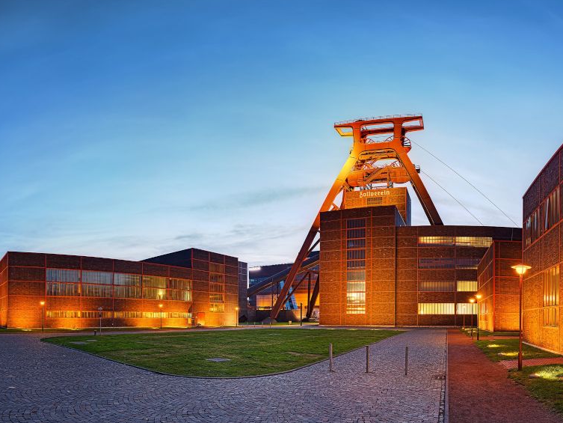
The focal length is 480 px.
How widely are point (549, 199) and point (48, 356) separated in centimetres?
2968

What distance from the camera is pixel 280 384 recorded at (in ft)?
50.1

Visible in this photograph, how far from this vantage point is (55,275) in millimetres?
68538

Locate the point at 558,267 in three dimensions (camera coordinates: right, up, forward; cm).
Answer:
(1554, -315, 2595)

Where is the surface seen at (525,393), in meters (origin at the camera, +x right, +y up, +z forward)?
(7.30, -5.44, 13.81)

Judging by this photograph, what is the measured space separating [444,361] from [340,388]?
10.6 meters

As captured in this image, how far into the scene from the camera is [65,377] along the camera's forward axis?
16.7 meters

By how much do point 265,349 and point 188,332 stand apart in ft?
95.8

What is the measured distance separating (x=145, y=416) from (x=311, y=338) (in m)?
31.6

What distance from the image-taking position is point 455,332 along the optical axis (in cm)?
5796

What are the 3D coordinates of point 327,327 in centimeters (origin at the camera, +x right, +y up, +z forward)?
(760, -1921, 7822)

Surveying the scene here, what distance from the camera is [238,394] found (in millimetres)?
13493

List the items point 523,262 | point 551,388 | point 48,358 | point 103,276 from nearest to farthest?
point 551,388, point 48,358, point 523,262, point 103,276

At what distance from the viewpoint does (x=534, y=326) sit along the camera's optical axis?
31.8 meters

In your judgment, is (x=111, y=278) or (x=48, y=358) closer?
(x=48, y=358)

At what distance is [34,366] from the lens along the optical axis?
20.0 metres

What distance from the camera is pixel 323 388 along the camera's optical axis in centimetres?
1459

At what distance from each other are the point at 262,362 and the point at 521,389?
10644 millimetres

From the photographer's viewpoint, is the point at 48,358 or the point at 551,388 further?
the point at 48,358

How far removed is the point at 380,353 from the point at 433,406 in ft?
50.6

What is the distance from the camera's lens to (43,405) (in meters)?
11.9

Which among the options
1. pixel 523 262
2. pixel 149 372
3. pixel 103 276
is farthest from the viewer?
pixel 103 276

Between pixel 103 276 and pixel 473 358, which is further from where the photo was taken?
pixel 103 276
